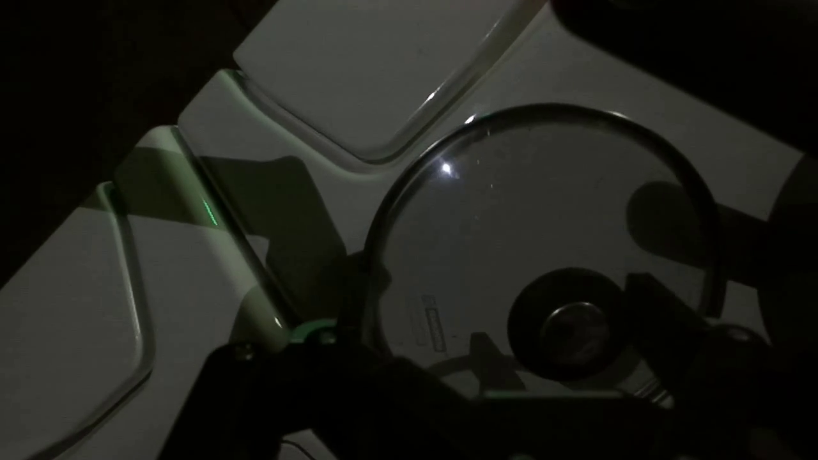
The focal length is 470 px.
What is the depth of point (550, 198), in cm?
24.4
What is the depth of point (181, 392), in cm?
28.7
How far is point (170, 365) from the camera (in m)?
0.29
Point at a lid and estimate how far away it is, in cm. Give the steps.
Location: (503, 251)
Endpoints: (367, 251), (714, 248)
Span in the image = sqrt((714 - 367)**2 + (251 - 248)**2) = 347 px
True span ~ 18.0 cm
Depth = focal length * true span / span in the image = 470 * 18.0 / 347 = 24.4 cm
